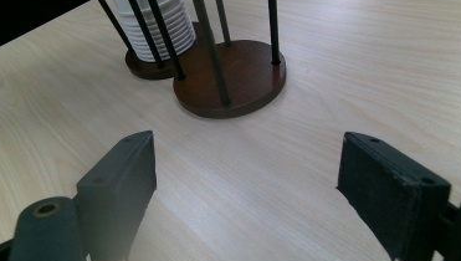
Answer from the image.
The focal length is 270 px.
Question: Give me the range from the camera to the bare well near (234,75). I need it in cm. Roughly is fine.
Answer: I'd say 25cm.

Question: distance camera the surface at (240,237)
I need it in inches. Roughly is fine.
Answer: It's 6in away.

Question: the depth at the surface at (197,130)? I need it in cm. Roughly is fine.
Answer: I'd say 22cm.

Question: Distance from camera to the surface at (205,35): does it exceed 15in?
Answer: no

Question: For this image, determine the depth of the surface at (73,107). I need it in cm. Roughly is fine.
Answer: Roughly 28cm.

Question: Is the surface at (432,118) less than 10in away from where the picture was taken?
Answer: yes

